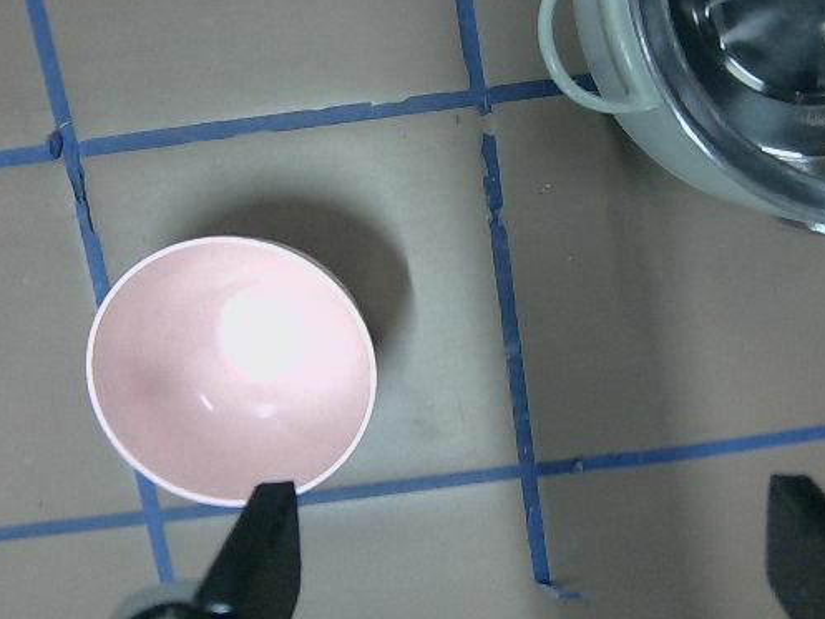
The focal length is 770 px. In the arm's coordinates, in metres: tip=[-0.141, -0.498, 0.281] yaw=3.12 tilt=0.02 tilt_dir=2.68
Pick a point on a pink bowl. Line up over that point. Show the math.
Pink bowl: at (233, 352)
Going straight down, the gripper lands at: (481, 258)
Error right in the image ≈ -0.150 m
Error up in the image ≈ -0.052 m
Image right, in the arm's axes = (cos(yaw), sin(yaw)) = (cos(3.12), sin(3.12)) = (-1.000, 0.022)
Image up, in the arm's axes = (-sin(yaw), cos(yaw)) = (-0.022, -1.000)
Move = error right × image right + error up × image up = -0.150 × (-1.000, 0.022) + (-0.052) × (-0.022, -1.000) = (0.151, 0.049) m
Target = tip + move = (-0.141, -0.498) + (0.151, 0.049) = (0.010, -0.449) m
Length of the move = √(0.151² + 0.049²) = 0.159 m
Lined up before moving (within 0.02 m)? 0.159 ≥ 0.02, so no
